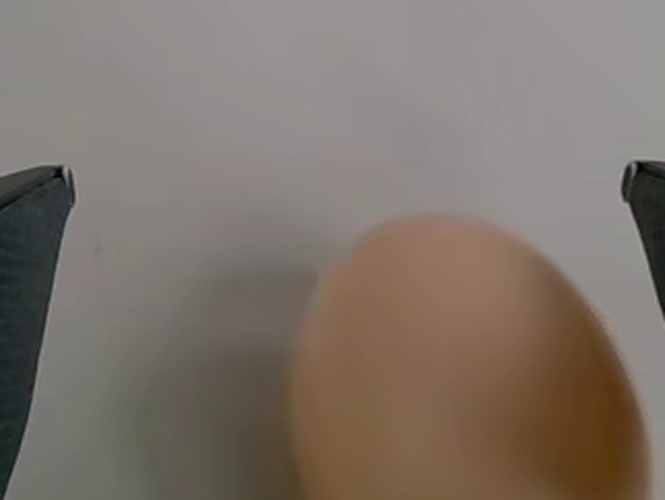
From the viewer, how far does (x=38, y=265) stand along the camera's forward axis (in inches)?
3.46

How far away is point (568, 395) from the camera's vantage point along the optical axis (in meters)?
0.096

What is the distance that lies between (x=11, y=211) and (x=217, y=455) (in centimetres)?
4.2

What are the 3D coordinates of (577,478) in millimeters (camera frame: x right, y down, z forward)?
(26, 24, 92)

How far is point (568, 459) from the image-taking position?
0.302 ft

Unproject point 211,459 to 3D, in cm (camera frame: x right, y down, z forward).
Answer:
(-1.5, 2.6, 10.4)

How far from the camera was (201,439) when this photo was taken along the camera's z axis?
0.106 metres

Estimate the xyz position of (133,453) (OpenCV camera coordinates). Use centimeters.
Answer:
(-2.5, 2.5, 10.5)

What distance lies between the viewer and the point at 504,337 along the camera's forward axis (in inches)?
3.86

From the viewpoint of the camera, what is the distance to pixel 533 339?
9.9 cm

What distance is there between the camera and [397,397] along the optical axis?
0.096 meters

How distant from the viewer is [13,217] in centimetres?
7.9

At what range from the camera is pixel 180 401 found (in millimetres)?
107
